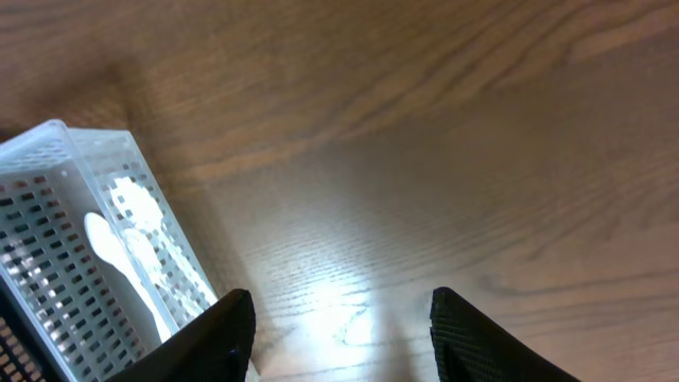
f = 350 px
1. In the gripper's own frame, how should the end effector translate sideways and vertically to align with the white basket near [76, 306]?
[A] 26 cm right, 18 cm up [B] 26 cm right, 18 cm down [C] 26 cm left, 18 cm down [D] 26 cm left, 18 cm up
[C]
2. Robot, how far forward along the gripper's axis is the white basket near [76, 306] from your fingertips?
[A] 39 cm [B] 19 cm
[B]
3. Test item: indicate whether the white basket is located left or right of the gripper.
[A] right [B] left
[B]
